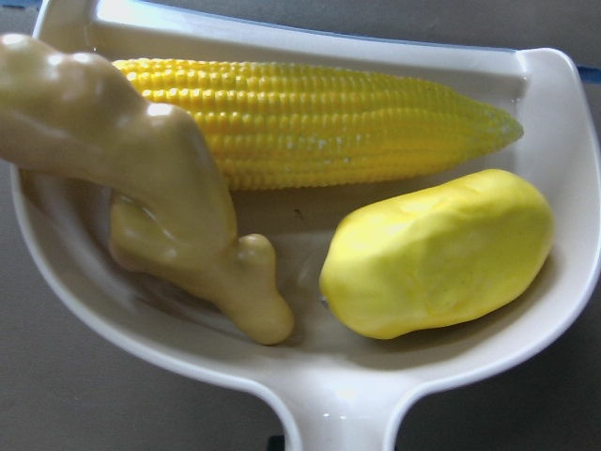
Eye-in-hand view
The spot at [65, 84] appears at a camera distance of 0.114 meters.
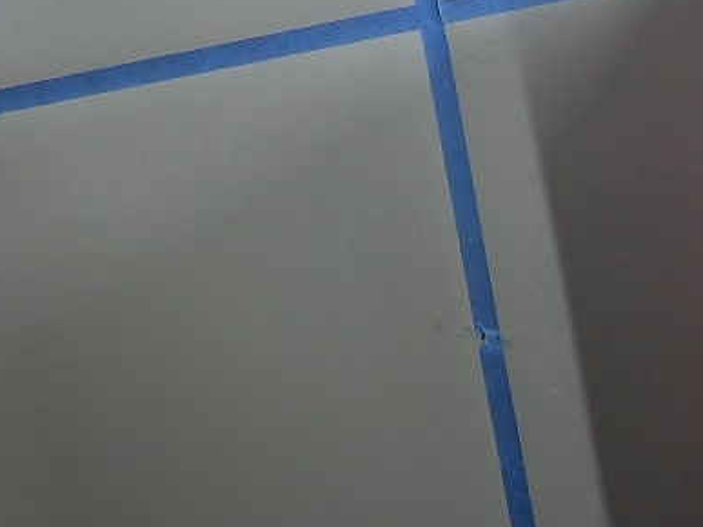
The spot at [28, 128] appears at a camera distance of 0.346 meters.
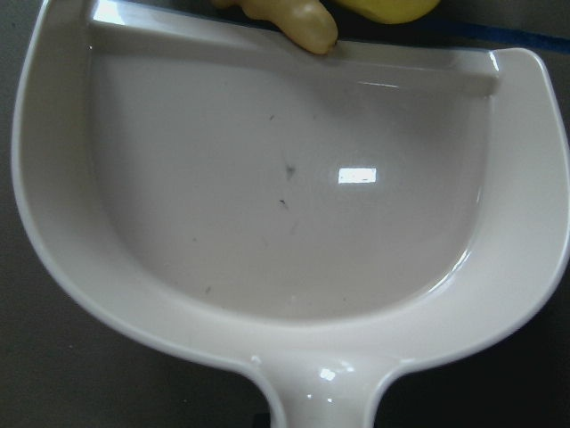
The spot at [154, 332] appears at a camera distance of 0.158 meters.
